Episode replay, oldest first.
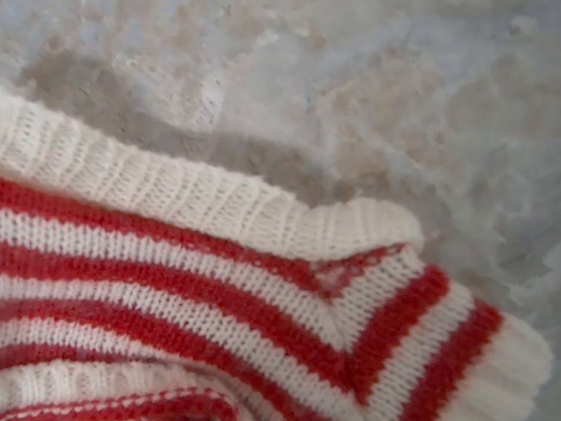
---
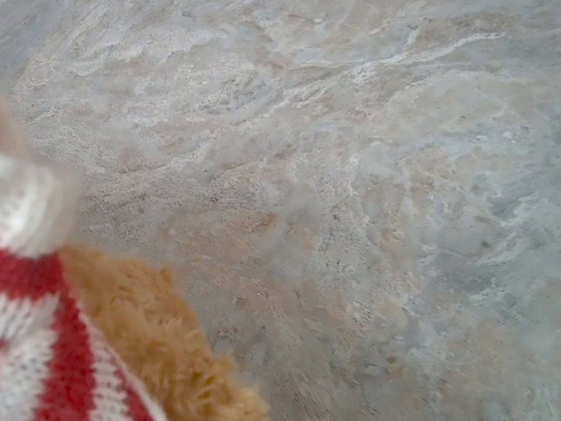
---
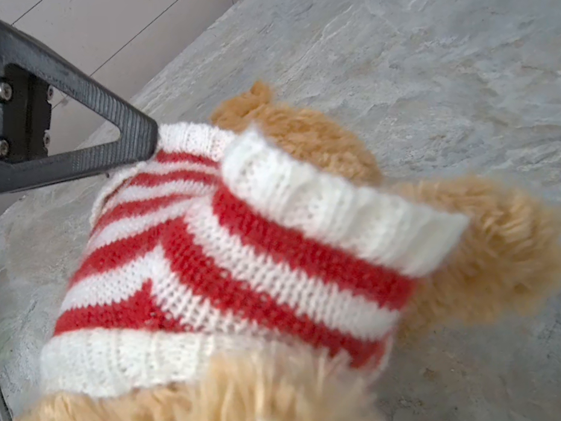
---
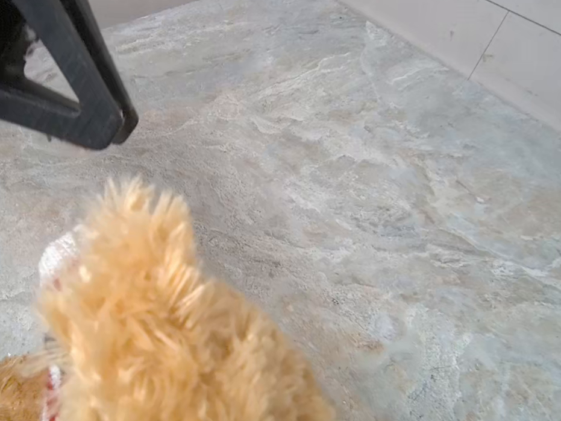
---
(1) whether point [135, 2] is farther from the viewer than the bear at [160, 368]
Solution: yes
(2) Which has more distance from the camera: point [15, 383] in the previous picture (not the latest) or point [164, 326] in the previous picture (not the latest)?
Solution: point [15, 383] in the previous picture (not the latest)
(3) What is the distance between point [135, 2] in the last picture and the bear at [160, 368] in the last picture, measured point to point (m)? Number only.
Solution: 0.752
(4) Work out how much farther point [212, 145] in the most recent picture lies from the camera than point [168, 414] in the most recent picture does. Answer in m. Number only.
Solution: 0.412
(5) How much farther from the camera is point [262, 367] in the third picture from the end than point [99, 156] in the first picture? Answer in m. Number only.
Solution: 0.148
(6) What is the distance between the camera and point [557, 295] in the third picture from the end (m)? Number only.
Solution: 0.271
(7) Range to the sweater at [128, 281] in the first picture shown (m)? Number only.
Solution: 0.098
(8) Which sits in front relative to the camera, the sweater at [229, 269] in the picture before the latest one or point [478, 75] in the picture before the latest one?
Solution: sweater at [229, 269] in the picture before the latest one
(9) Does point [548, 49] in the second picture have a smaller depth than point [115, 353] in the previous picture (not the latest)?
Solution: no
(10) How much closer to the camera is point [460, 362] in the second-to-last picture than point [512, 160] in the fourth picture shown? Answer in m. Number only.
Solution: 0.268
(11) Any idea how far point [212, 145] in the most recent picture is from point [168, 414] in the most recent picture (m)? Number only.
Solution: 0.429
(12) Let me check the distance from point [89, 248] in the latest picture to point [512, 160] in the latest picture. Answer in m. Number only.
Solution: 0.553
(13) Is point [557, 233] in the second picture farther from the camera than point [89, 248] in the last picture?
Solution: yes
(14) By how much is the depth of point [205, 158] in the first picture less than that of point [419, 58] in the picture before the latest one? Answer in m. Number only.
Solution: 0.371
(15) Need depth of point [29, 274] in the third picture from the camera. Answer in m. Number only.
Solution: 0.445
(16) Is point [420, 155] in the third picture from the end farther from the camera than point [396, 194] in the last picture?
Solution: no
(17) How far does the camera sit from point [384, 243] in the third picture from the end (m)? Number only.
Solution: 0.291
